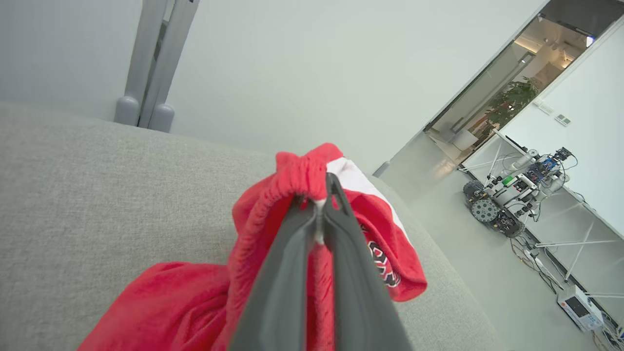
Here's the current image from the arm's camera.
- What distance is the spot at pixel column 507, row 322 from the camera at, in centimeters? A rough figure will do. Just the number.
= 130
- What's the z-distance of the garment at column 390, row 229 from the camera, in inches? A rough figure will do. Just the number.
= 7
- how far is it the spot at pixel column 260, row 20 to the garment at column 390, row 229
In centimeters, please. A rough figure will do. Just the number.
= 50
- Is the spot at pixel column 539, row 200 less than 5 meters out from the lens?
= yes
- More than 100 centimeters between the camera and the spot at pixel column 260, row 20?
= no
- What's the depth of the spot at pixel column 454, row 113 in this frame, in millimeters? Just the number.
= 4141
